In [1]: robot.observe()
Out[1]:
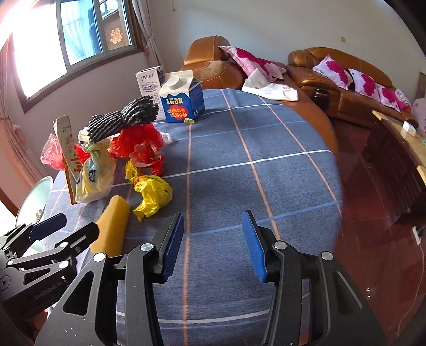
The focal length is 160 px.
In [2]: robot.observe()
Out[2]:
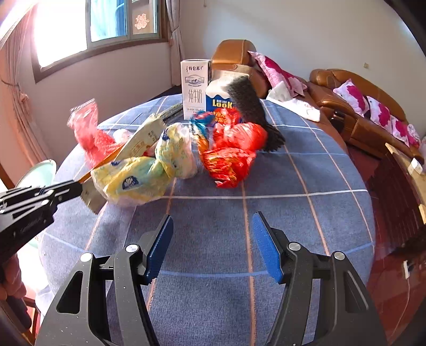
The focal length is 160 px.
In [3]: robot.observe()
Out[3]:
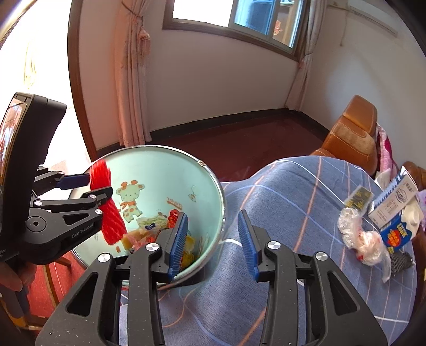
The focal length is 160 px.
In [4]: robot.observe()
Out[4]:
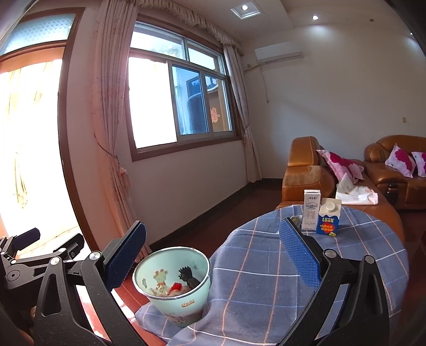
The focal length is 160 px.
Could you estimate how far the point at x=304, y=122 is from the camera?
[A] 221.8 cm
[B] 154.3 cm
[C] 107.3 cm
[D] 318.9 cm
A
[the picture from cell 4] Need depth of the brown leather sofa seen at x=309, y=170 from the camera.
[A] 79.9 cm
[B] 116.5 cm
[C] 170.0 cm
B
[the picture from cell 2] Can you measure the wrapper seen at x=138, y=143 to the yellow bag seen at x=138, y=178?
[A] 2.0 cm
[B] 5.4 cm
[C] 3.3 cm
B
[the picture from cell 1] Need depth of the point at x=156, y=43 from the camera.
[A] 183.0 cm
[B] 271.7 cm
A
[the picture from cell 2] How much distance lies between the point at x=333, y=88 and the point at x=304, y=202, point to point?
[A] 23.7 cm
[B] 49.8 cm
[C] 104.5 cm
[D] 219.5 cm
D
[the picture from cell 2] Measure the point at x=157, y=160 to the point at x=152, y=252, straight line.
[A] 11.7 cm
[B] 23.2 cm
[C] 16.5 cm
A
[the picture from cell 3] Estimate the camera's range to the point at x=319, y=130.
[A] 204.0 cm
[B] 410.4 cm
A
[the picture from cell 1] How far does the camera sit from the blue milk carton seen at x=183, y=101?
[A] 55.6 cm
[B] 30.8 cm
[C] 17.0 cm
B
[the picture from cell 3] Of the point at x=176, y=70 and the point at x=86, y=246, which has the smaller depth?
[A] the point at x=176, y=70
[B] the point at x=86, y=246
B
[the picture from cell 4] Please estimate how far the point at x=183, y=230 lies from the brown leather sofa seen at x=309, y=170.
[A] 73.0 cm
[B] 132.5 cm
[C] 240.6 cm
B
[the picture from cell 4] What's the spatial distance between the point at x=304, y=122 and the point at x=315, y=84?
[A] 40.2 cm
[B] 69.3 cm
B
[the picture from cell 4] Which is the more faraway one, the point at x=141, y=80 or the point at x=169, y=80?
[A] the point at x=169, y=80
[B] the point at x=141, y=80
A
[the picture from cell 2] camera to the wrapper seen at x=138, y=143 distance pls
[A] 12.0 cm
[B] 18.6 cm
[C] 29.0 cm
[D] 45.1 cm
B
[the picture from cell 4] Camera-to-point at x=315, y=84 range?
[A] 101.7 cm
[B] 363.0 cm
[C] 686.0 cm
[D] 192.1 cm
D
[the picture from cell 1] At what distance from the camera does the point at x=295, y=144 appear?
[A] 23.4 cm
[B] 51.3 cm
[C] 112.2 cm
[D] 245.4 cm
A
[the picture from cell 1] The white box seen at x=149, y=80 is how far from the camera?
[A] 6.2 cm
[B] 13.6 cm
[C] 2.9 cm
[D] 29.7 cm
D
